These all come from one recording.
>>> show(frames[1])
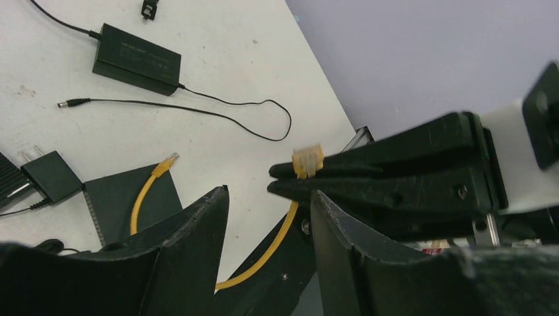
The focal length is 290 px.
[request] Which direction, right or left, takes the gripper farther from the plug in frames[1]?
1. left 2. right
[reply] 2
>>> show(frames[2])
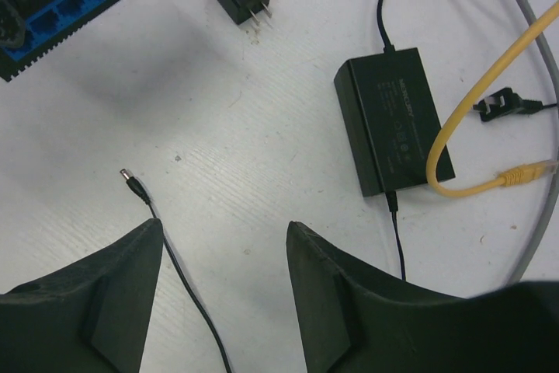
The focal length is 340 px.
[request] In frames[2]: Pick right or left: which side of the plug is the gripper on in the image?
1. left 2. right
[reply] 2
